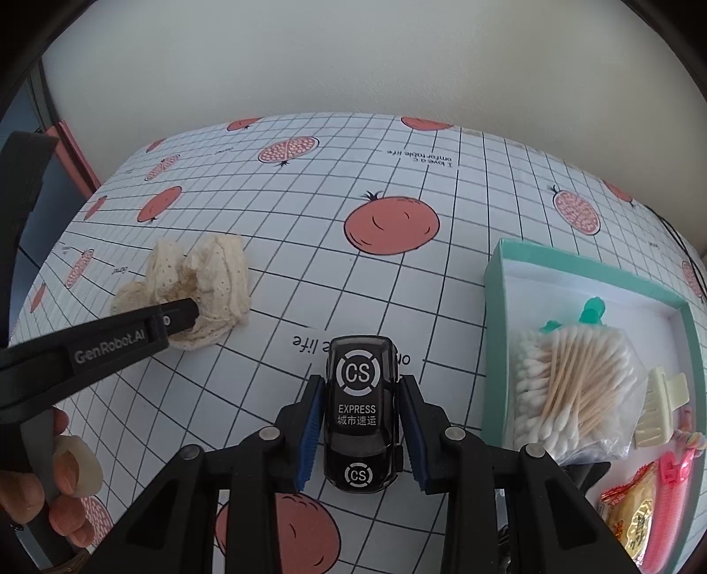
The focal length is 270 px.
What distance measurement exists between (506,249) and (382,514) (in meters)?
0.157

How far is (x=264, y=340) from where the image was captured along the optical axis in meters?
0.153

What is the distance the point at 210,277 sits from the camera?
0.488ft

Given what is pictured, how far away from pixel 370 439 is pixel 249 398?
0.076 meters

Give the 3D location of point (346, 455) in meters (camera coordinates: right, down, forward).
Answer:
(-0.005, 0.056, 0.094)

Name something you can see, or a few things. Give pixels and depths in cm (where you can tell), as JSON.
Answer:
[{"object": "snack packet", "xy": [632, 517]}, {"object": "black toy car", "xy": [360, 353], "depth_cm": 10.8}, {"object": "teal box", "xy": [495, 283], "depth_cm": 13.6}, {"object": "pale wall", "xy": [354, 66]}, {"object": "cream hair clip", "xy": [661, 406]}, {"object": "pink clip", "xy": [667, 508]}]

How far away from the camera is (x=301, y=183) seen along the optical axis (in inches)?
8.90

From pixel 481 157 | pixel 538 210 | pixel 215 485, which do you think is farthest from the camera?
pixel 481 157

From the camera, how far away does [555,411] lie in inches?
3.01

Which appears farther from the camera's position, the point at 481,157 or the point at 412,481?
the point at 481,157

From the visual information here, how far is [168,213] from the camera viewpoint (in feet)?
0.772

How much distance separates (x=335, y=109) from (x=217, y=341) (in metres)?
0.409

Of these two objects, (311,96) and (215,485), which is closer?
(215,485)

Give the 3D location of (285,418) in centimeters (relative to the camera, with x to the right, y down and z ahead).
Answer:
(-2.5, 3.7, 8.5)

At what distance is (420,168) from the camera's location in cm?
22.5

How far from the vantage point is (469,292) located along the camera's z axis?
0.158m

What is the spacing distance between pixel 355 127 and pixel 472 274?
0.809 ft

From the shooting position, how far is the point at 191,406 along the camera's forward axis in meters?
0.134
